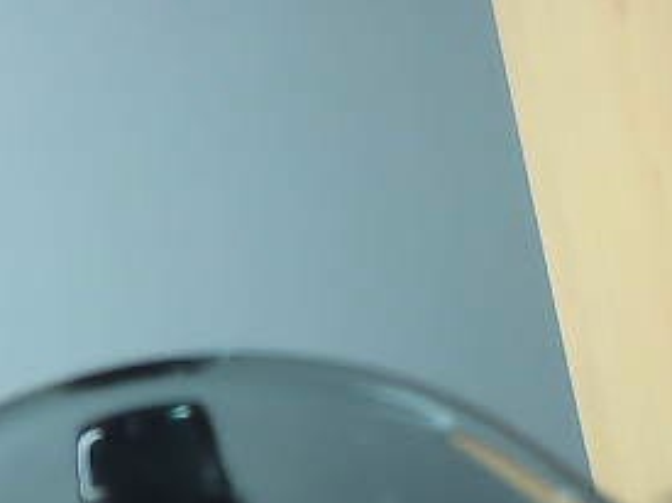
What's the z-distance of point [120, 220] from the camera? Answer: about 70.7 centimeters
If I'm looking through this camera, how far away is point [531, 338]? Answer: about 74.9 centimeters
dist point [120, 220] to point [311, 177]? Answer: about 12.8 centimeters
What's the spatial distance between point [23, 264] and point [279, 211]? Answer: about 16.4 centimeters
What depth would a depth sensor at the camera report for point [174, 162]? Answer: about 72.3 centimeters
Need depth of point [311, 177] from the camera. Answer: about 74.1 centimeters
